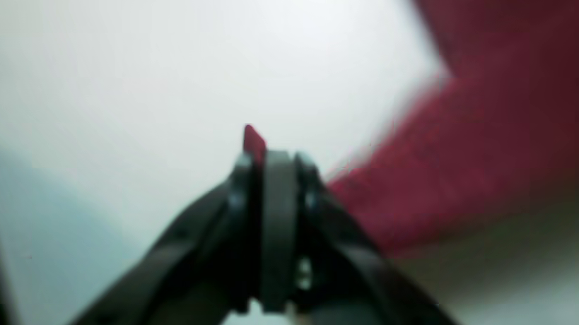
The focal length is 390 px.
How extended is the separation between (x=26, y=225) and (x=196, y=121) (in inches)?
5.36

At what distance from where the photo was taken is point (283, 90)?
0.19 meters

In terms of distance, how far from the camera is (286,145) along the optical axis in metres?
0.19

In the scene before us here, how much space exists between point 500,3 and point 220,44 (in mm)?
123

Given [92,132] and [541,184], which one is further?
[92,132]

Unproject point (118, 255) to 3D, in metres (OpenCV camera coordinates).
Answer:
(-0.099, 0.054, 0.212)

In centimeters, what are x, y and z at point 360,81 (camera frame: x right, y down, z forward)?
(3.1, -3.6, 17.9)

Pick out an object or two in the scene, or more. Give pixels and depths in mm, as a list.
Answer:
- t-shirt (548, 83): 159 mm

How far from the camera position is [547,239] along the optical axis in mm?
157

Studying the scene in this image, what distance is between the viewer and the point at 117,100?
212 millimetres

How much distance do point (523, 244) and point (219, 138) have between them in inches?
5.64

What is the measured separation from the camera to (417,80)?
0.566 feet

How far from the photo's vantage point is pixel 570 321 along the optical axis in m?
0.15

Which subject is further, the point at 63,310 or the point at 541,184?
the point at 63,310

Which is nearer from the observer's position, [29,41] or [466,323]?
[466,323]

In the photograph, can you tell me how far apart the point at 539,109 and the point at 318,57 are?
3.64 inches

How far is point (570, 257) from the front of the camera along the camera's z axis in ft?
0.51

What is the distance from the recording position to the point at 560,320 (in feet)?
0.51
